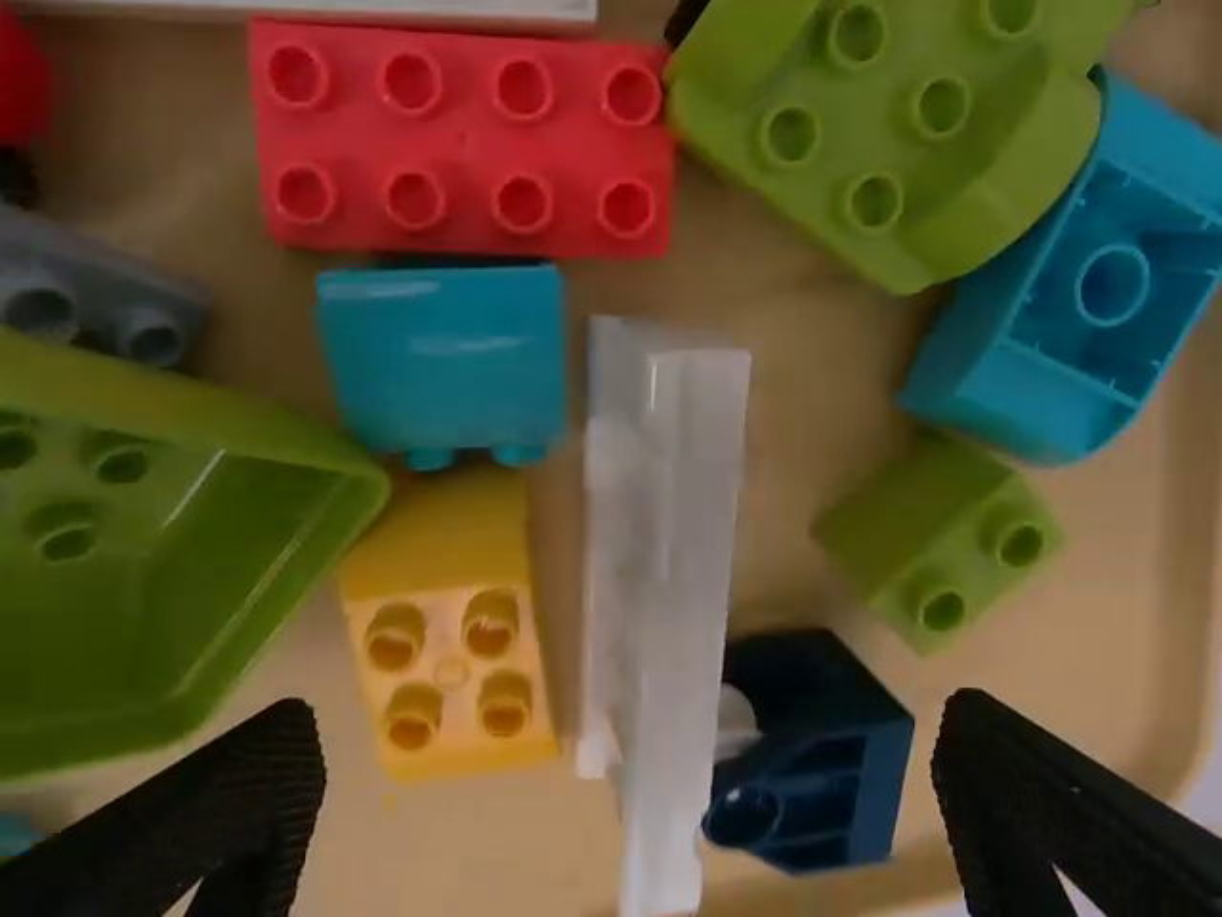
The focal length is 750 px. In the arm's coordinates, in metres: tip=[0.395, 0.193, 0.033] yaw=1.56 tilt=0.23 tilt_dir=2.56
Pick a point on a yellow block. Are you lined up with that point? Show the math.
Yellow block: at (434, 587)
Spot straight below the gripper: (608, 631)
Error right in the image ≈ -0.027 m
Error up in the image ≈ 0.009 m
Image right, in the arm's axes = (cos(yaw), sin(yaw)) = (cos(1.56), sin(1.56)) = (0.011, 1.000)
Image up, in the arm's axes = (-sin(yaw), cos(yaw)) = (-1.000, 0.011)
Move = error right × image right + error up × image up = -0.027 × (0.011, 1.000) + 0.009 × (-1.000, 0.011) = (-0.009, -0.027) m
New position = tip + move = (0.395, 0.193) + (-0.009, -0.027) = (0.386, 0.166) m
Distance to move = √((-0.009)² + (-0.027)²) = 0.028 m
Lined up (within 0.02 m)? 0.028 ≥ 0.02, so no
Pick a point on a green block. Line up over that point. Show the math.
Green block: at (948, 526)
Spot straight below the gripper: (608, 631)
Error right in the image ≈ 0.057 m
Error up in the image ≈ 0.017 m
Image right, in the arm's axes = (cos(yaw), sin(yaw)) = (cos(1.56), sin(1.56)) = (0.011, 1.000)
Image up, in the arm's axes = (-sin(yaw), cos(yaw)) = (-1.000, 0.011)
Move = error right × image right + error up × image up = 0.057 × (0.011, 1.000) + 0.017 × (-1.000, 0.011) = (-0.016, 0.057) m
New position = tip + move = (0.395, 0.193) + (-0.016, 0.057) = (0.379, 0.250) m
Distance to move = √((-0.016)² + 0.057²) = 0.059 m
Lined up to begin with (within 0.02 m)? 0.059 ≥ 0.02, so no
